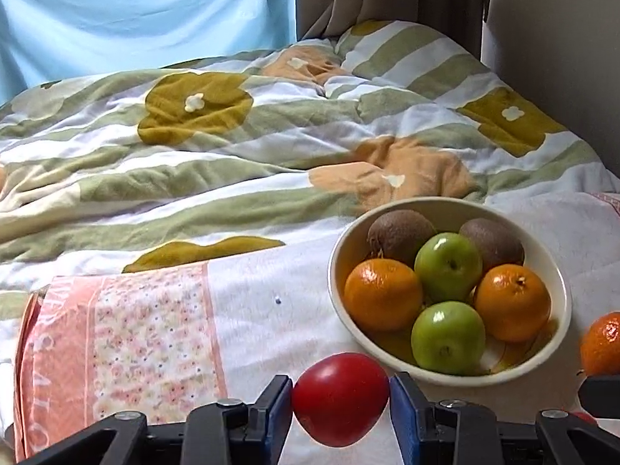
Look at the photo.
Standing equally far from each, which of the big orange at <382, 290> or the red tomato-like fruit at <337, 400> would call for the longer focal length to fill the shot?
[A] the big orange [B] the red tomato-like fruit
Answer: B
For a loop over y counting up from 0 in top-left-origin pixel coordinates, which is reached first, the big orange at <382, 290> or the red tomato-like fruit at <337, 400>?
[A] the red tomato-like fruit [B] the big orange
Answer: B
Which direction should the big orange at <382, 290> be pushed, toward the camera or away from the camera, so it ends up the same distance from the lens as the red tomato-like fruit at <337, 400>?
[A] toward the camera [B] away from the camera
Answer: A
